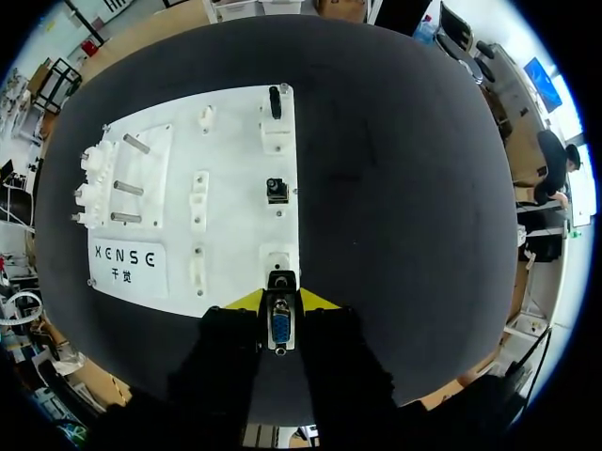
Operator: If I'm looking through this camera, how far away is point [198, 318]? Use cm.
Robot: 17.4 cm.
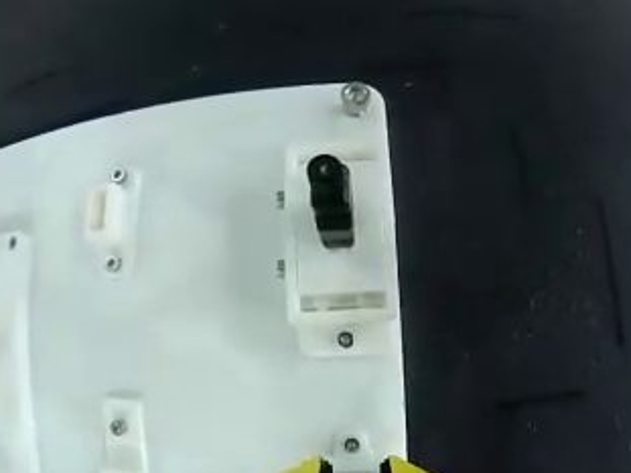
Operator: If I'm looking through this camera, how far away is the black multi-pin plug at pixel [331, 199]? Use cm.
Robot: 8.8 cm.
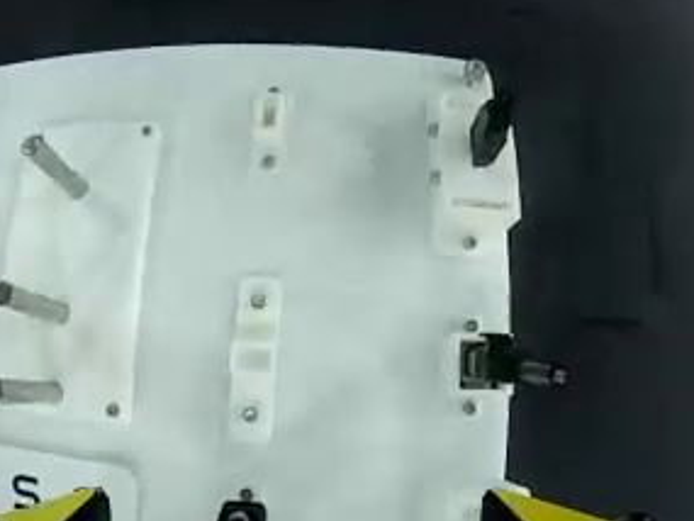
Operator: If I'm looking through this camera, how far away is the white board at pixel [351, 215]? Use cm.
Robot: 19.5 cm.
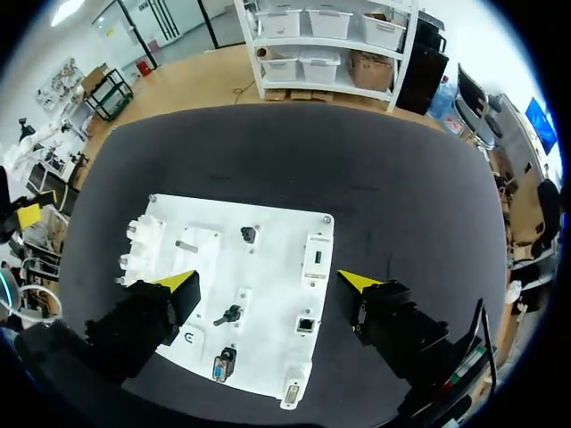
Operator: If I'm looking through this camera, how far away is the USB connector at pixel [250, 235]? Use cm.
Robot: 19.8 cm.
